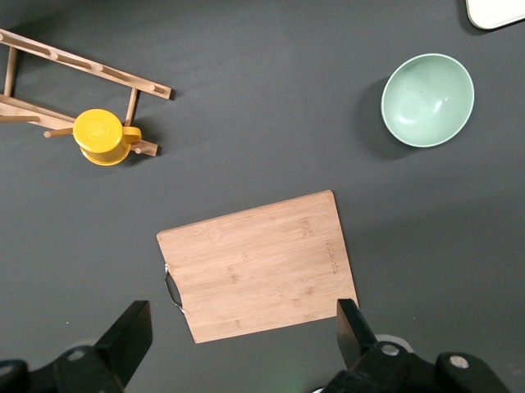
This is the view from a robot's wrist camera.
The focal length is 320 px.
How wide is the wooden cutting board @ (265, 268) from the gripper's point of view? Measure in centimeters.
32.4 centimeters.
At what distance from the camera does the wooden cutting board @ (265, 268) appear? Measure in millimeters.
588 millimeters.
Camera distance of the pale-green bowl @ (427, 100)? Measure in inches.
20.1 inches.
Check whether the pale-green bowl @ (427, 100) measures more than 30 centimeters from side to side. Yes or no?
No.
